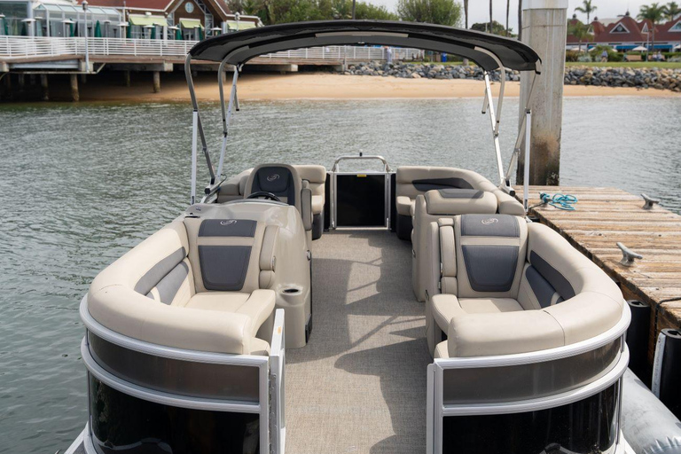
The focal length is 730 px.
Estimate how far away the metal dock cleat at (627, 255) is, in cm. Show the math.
Endpoints: (616, 243), (641, 259)
Physical size ≈ 22.8 cm
Size in pixels = √((641 - 616)² + (259 - 243)²) = 30 px
Depth = focal length · physical size / size in pixels = 730 · 22.8 / 30 = 554.8 cm
